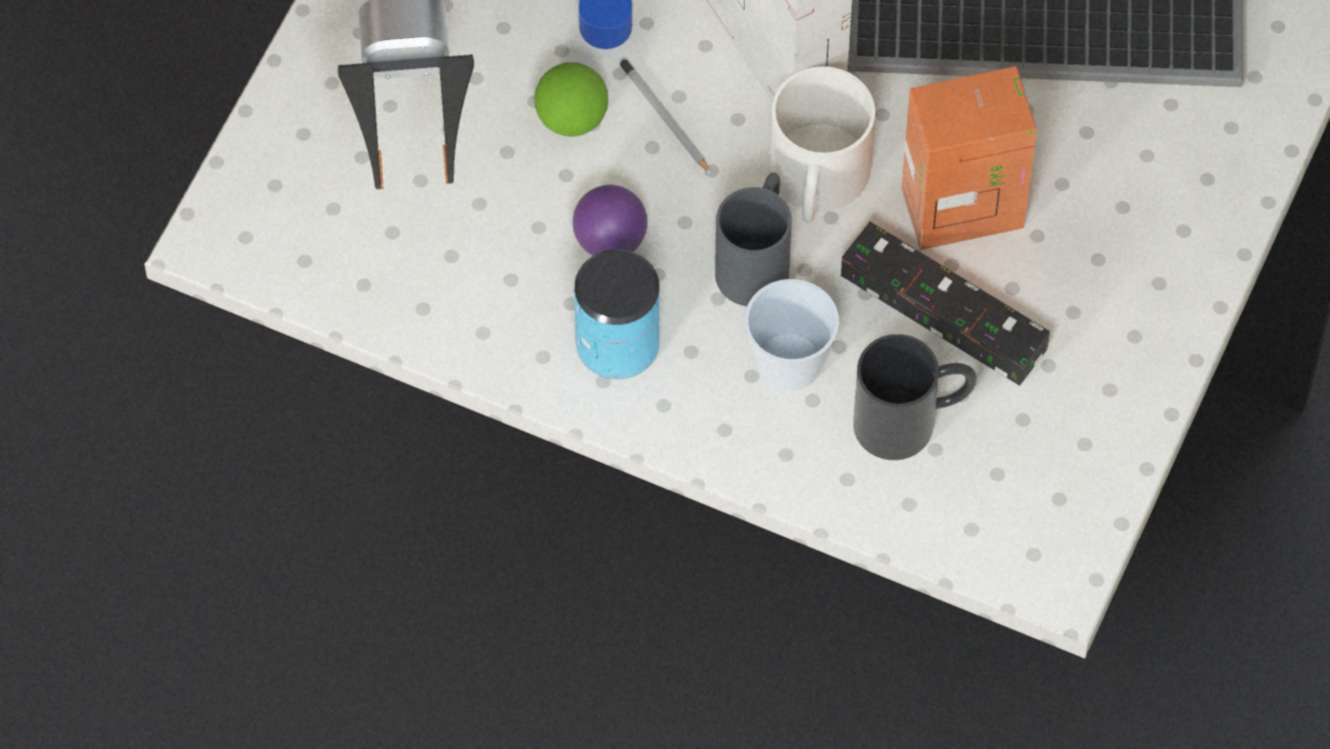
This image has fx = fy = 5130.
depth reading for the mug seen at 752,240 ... 4.55 metres
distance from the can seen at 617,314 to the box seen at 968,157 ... 0.33 metres
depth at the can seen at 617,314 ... 4.40 metres
